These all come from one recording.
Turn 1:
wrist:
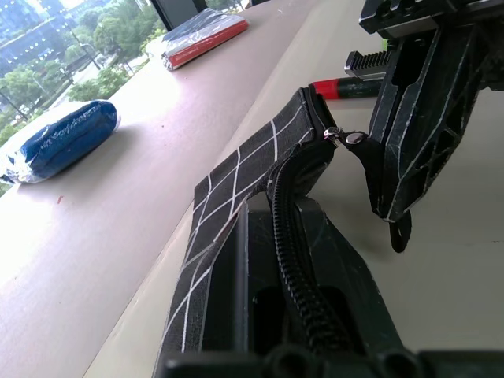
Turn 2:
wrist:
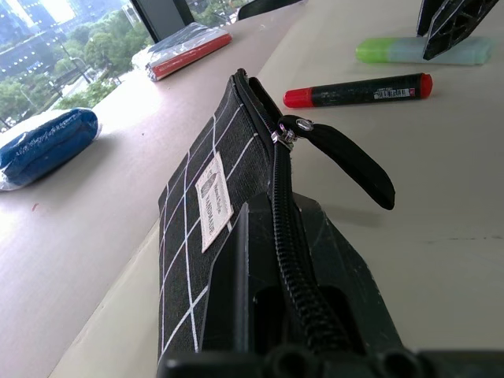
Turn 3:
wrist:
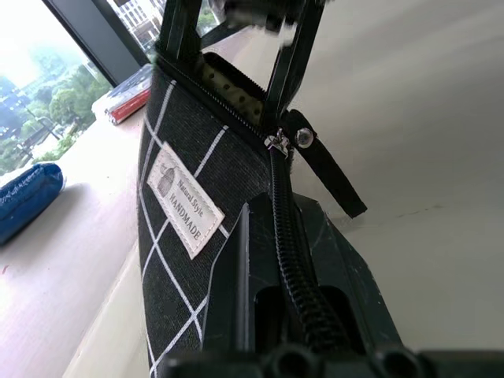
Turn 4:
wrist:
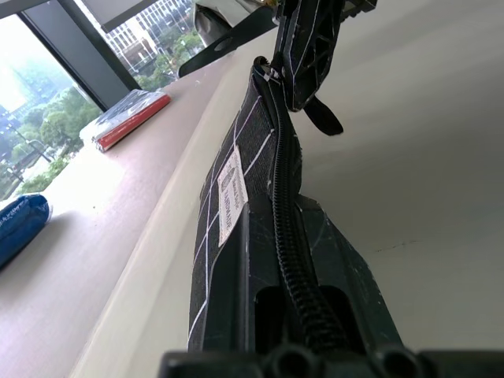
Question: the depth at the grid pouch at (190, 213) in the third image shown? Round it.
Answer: 5 inches.

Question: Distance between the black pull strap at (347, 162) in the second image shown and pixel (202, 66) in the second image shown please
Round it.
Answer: 18 inches.

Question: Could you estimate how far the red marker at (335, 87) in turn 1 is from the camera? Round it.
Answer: 10 inches.

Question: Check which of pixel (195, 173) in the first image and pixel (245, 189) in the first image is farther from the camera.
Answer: Pixel (195, 173) in the first image.

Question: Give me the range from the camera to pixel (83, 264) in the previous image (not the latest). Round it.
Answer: 11 inches.

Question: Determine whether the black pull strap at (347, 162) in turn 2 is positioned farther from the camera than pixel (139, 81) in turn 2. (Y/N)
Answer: N.

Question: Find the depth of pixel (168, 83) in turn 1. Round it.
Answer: 20 inches.

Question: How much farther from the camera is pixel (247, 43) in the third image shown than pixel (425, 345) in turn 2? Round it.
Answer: 16 inches.

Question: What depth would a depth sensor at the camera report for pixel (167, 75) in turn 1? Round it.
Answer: 21 inches.

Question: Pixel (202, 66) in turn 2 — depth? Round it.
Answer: 20 inches.

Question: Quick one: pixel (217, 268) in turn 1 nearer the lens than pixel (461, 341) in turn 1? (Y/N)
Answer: Y.

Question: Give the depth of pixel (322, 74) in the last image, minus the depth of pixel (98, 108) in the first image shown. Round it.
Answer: -11 inches.

